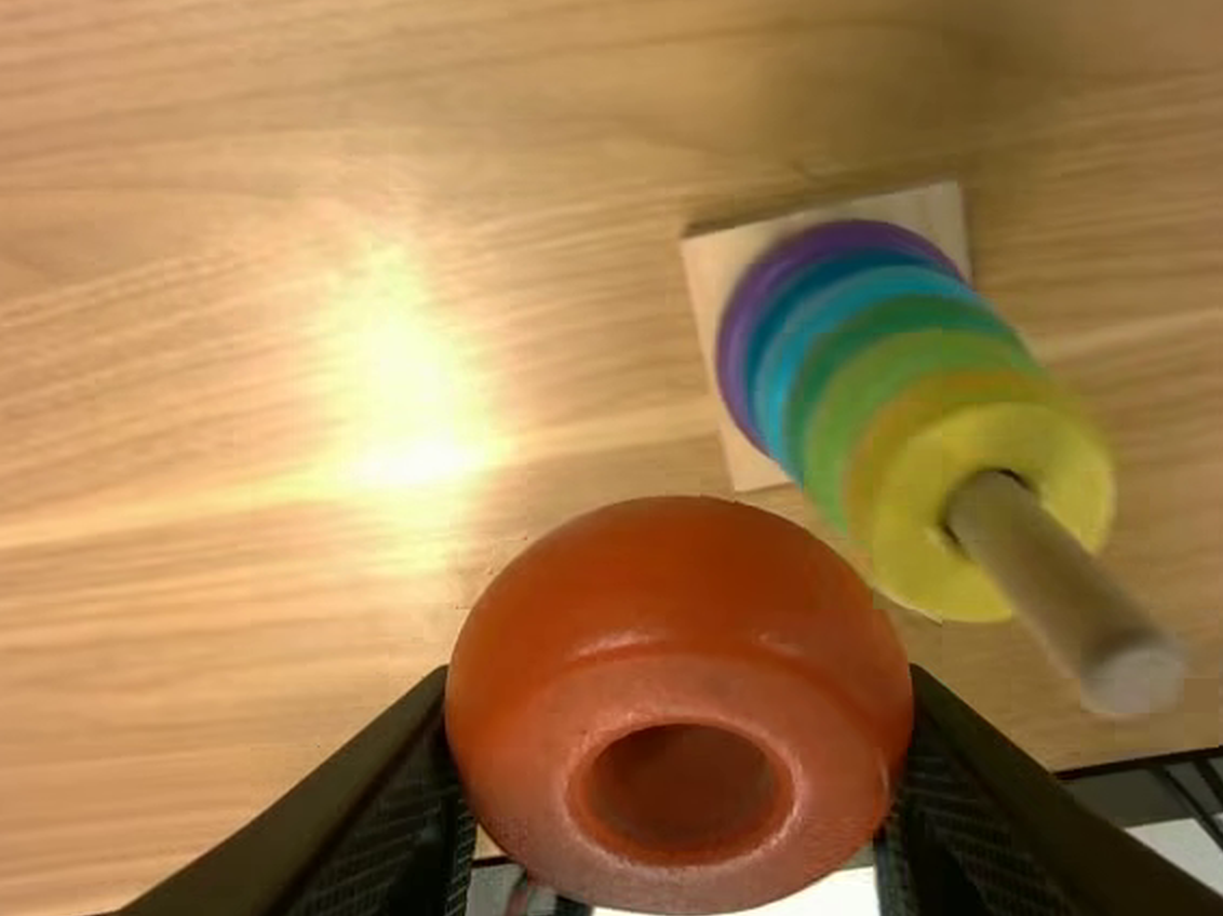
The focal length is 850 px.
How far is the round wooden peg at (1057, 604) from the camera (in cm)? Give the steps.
True size ≈ 1.3 cm
Opposite edges: (1031, 630), (1099, 564)
Size in the image = sqrt((1099 - 1031)^2 + (630 - 564)^2) = 95 px
Distance from the camera = focal length * true size / size in the image = 850 * 1.3 / 95 = 11.6 cm
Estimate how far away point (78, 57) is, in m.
0.242
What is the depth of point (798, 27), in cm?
24.7
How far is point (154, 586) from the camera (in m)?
0.305
